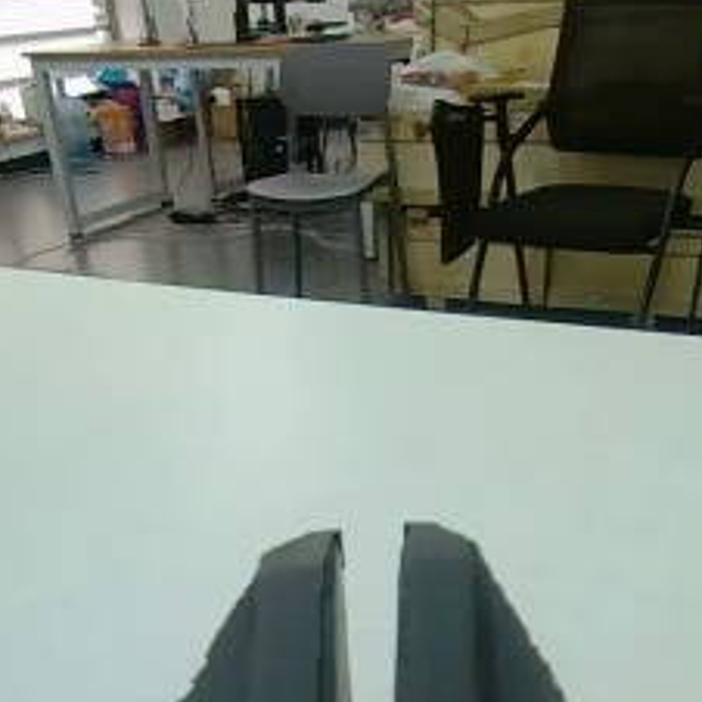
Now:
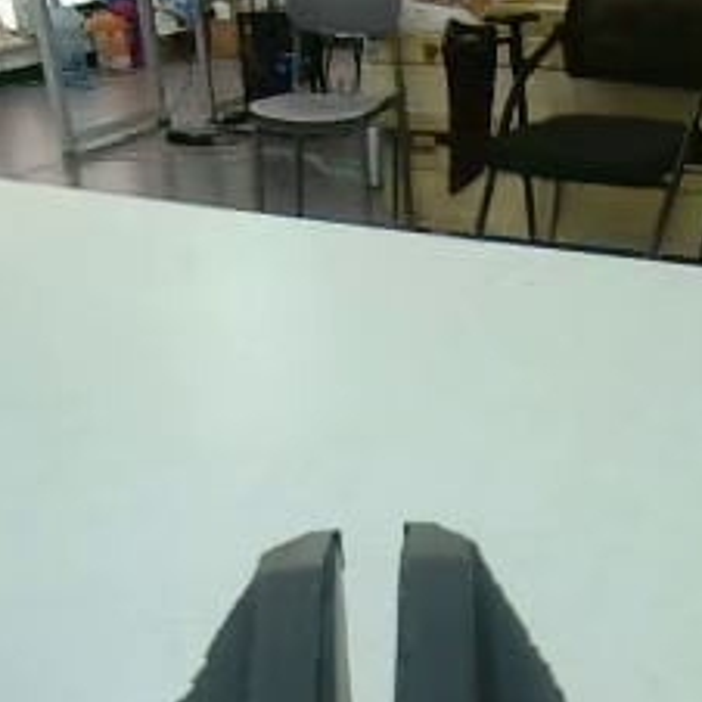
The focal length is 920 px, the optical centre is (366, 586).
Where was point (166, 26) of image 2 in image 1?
[168, 113]
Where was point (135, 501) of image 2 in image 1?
[107, 581]
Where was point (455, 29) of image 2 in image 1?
[442, 108]
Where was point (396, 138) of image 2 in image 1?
[389, 212]
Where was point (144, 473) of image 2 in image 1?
[118, 553]
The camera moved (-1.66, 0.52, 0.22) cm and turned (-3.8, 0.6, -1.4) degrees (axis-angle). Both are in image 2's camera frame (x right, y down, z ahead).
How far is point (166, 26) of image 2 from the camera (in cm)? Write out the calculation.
In image 1: (168, 113)
Lens distortion: small
Without the rotation = (168, 113) rotated by (3.8, -0.6, 1.4) degrees = (163, 27)
Parallax in x = 163 - 166 = -3 px, too small to triangulate
Estimated depth ≈ 477.1 cm
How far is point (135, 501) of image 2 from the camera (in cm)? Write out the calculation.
In image 1: (107, 581)
Lens distortion: small
Without the rotation = (107, 581) rotated by (3.8, -0.6, 1.4) degrees = (97, 513)
Parallax in x = 97 - 135 = -38 px
Pixels from centre = 97 - 366 = -269 px
Depth = (focal length * move right - pixels from centre * move ahead) / parallax = (920 * (-1.66) - (-269) * 0.22) / (-38) = (-1527.2 - (-59.18)) / (-38) = -1468.02 / (-38) = 38.6 cm
